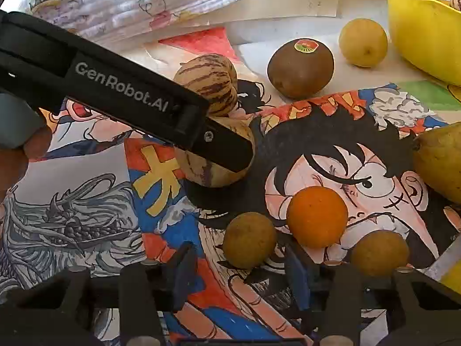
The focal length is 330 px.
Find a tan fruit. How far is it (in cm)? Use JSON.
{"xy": [363, 38], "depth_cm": 30.6}
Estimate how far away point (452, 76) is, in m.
0.285
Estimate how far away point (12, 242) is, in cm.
16.6
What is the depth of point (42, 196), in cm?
19.3
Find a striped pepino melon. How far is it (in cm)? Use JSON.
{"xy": [211, 74], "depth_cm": 23.0}
